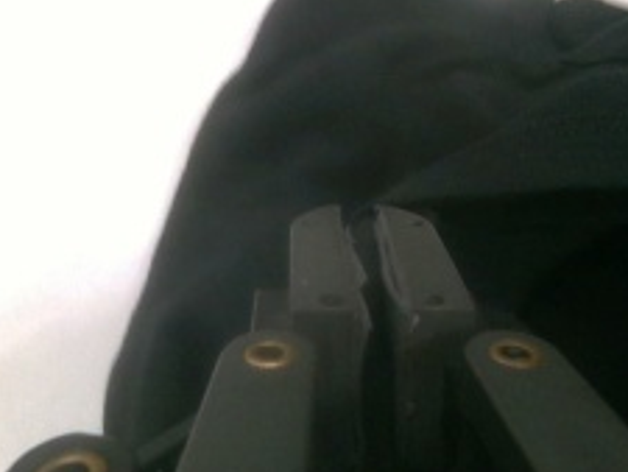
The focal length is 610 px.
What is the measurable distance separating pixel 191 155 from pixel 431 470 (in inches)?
5.70

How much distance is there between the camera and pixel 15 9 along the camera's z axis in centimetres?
24.3

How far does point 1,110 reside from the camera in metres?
0.214

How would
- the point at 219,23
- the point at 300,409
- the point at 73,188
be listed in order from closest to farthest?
1. the point at 300,409
2. the point at 73,188
3. the point at 219,23

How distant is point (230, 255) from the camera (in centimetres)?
17.5

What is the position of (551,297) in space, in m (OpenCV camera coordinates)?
(0.065, 0.017, 0.167)

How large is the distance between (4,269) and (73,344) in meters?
0.034

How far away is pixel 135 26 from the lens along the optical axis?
0.246 m

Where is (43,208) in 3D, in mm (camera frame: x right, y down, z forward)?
(-88, -9, 194)

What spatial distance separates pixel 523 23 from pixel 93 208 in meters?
0.185

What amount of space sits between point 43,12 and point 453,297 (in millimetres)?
232

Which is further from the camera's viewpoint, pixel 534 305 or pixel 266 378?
pixel 534 305

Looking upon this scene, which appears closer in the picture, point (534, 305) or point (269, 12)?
point (534, 305)

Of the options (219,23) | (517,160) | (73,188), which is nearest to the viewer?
(517,160)

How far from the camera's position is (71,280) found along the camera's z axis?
0.181 m

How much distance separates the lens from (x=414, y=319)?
78 millimetres

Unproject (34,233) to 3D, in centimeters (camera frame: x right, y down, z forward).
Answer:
(-8.8, -0.1, 18.9)

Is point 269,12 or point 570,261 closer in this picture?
point 570,261

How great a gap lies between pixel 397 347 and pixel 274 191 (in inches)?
4.49

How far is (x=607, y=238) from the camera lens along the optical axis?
6.42 inches

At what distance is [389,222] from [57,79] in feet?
0.560

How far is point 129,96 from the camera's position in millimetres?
225

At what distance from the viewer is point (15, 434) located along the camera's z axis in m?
0.156
